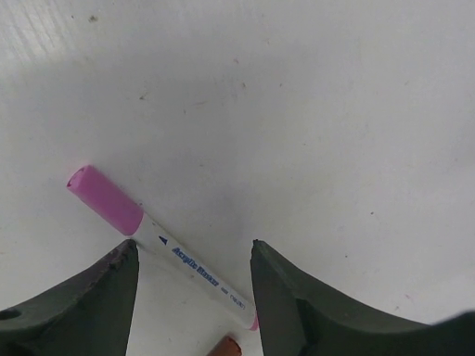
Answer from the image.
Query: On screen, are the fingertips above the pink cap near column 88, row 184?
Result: No.
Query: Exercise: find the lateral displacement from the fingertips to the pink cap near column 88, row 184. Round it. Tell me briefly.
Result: Just about 4 cm left.
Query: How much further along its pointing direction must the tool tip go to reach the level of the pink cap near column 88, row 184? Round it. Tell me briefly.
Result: 1 cm more.
